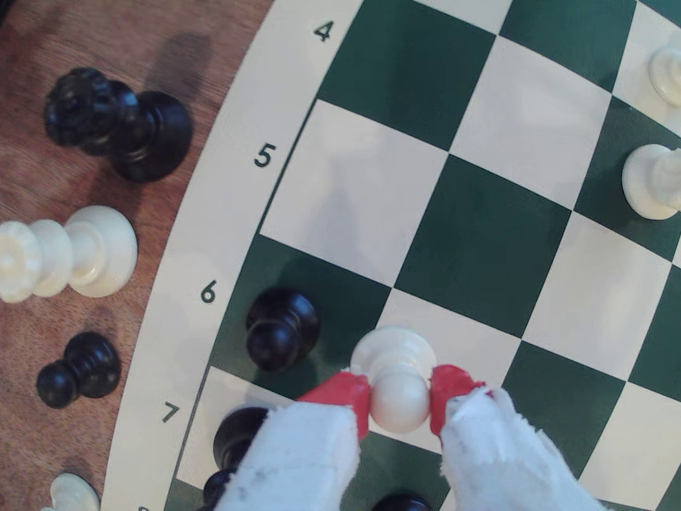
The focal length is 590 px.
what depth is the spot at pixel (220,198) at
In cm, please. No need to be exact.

15 cm

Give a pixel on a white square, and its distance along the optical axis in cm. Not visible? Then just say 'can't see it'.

(465,339), 15 cm

